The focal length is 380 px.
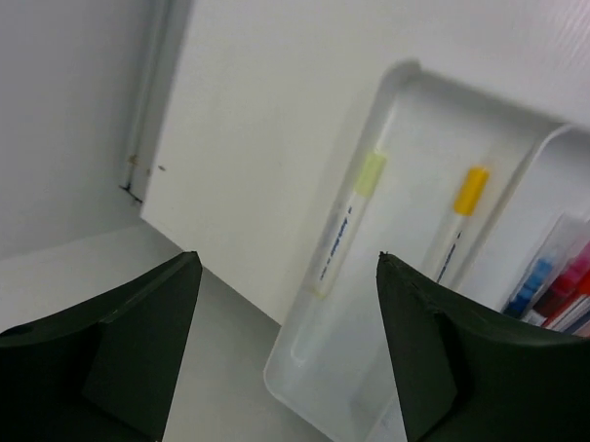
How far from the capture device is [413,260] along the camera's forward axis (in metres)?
0.269

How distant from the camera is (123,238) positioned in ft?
1.576

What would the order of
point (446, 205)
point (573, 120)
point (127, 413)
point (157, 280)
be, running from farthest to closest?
point (446, 205)
point (573, 120)
point (157, 280)
point (127, 413)

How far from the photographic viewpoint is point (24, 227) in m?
0.382

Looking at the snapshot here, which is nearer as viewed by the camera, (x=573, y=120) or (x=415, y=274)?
(x=415, y=274)

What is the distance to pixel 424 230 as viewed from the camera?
0.854 ft

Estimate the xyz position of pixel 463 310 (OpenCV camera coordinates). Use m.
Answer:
(0.039, 0.021, 0.088)

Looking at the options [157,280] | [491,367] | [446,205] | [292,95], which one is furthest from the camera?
[292,95]

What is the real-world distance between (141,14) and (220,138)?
14.7 cm

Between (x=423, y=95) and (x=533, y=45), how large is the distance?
6.4 centimetres

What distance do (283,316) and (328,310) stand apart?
0.160 feet

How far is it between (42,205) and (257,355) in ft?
0.874

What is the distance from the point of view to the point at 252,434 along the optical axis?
0.330m

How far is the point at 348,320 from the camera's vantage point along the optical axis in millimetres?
307

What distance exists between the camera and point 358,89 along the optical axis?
0.264 meters

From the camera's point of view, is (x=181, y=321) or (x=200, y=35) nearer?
(x=181, y=321)

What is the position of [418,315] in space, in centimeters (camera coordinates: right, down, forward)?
(3.2, 2.5, 9.9)

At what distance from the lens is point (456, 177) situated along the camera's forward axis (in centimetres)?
24.3

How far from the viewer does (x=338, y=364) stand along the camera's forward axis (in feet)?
1.055

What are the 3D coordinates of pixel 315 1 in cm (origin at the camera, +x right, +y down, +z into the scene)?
(1.4, -15.5, 26.5)

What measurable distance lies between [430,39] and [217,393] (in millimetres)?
334

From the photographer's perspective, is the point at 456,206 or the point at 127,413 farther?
the point at 456,206

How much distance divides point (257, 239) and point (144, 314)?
23.4 centimetres
